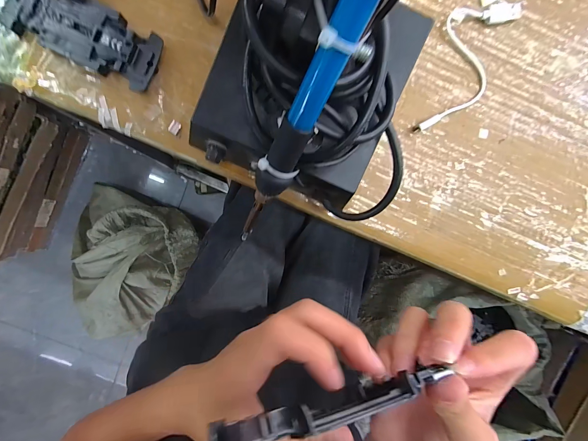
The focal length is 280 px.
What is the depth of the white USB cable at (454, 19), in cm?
22.7
